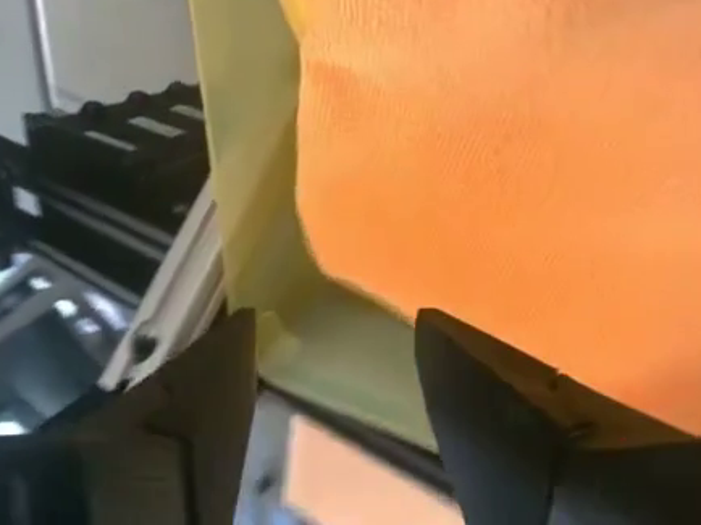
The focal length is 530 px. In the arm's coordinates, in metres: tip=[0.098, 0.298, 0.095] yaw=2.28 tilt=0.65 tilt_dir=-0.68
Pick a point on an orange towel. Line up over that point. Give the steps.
Orange towel: at (543, 154)
Going straight down, the gripper lands at: (485, 190)
Gap right in the picture ≈ 0.014 m
Gap up in the picture ≈ 0.015 m
Picture right, in the arm's axes = (cos(yaw), sin(yaw)) = (cos(2.28), sin(2.28)) = (-0.651, 0.759)
Picture up, in the arm's axes = (-sin(yaw), cos(yaw)) = (-0.759, -0.651)
Move = gap right × picture right + gap up × picture up = 0.014 × (-0.651, 0.759) + 0.015 × (-0.759, -0.651) = (-0.020, 0.001) m
Goal = tip + move = (0.098, 0.298) + (-0.020, 0.001) = (0.078, 0.299) m
Distance to move = √((-0.020)² + 0.001²) = 0.02002 m
Already lined up (within 0.02 m)? 0.02002 ≥ 0.02, so no
